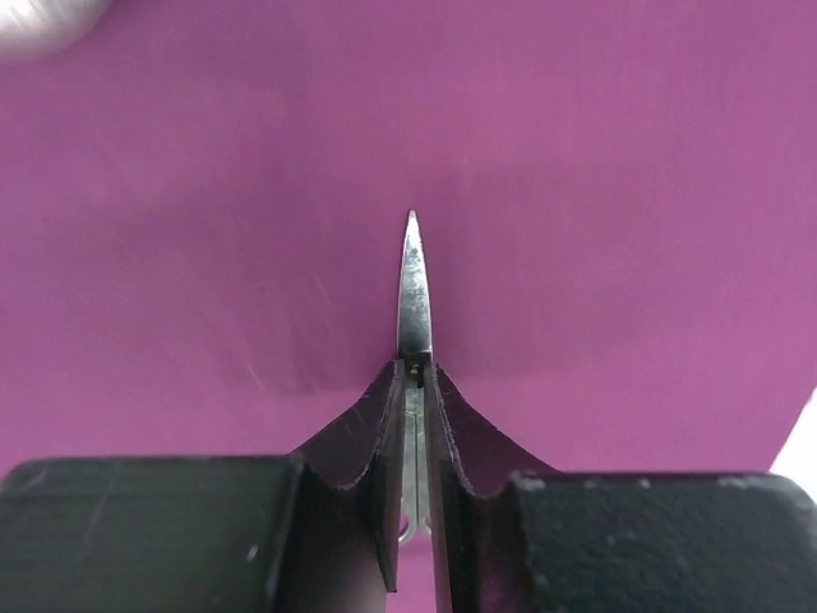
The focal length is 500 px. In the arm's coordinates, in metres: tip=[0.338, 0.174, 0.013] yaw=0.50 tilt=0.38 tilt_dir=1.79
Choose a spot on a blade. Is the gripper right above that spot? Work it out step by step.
Blade: at (411, 287)
Where the gripper would land: (414, 374)
Offset right in the picture ≈ -0.001 m
Offset up in the picture ≈ 0.029 m
Picture right, in the arm's axes = (cos(yaw), sin(yaw)) = (cos(0.50), sin(0.50)) = (0.878, 0.479)
Picture up, in the arm's axes = (-sin(yaw), cos(yaw)) = (-0.479, 0.878)
Move = offset right × picture right + offset up × picture up = -0.001 × (0.878, 0.479) + 0.029 × (-0.479, 0.878) = (-0.015, 0.025) m
Target = tip + move = (0.338, 0.174) + (-0.015, 0.025) = (0.323, 0.199) m
Length of the move = √((-0.015)² + 0.025²) = 0.029 m
Lined up (within 0.02 m)? 0.029 ≥ 0.02, so no
